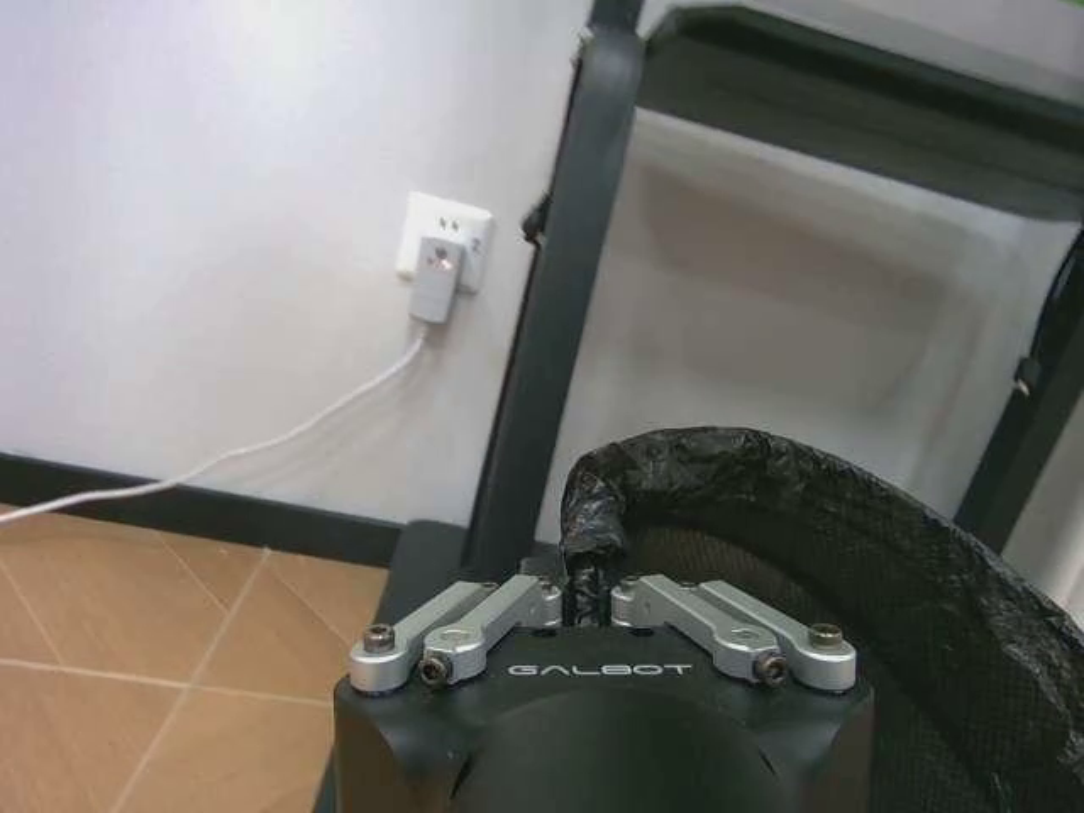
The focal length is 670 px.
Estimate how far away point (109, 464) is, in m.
0.751
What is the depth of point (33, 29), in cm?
61.2
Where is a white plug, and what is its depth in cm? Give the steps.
Position in the image: (437, 270)
Edges: (428, 320), (444, 239)
Size in pixels = √((444 − 428)² + (320 − 239)²) = 83 px
Real size ≈ 8.3 cm
Distance from the camera = focal length × real size / size in pixels = 670 × 8.3 / 83 = 67.0 cm
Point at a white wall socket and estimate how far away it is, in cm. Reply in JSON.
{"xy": [442, 219], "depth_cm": 68.8}
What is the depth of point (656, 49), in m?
0.445
